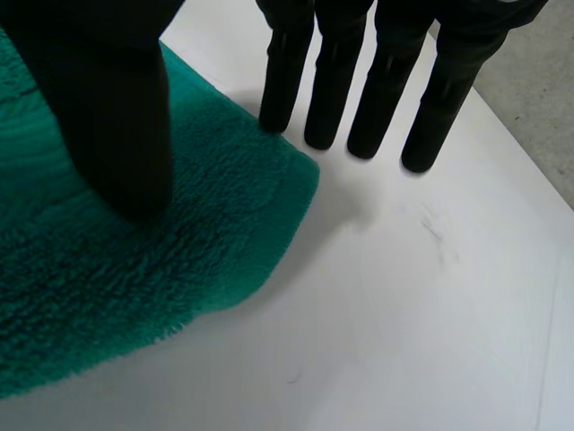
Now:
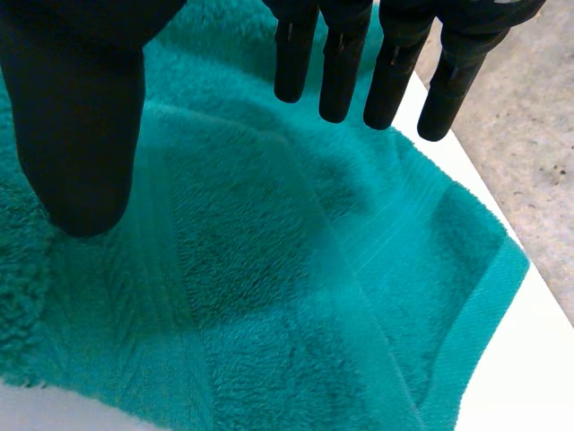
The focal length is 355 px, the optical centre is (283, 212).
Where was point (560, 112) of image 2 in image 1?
out of view
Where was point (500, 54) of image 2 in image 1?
out of view
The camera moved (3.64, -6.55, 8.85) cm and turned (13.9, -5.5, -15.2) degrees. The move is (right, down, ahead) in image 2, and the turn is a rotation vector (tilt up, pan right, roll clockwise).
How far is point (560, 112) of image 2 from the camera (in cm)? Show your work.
Same point in image 1: out of view, so can't triangulate
Depth ≈ 40.4 cm
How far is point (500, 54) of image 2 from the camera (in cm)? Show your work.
Same point in image 1: out of view, so can't triangulate
Depth ≈ 45.3 cm
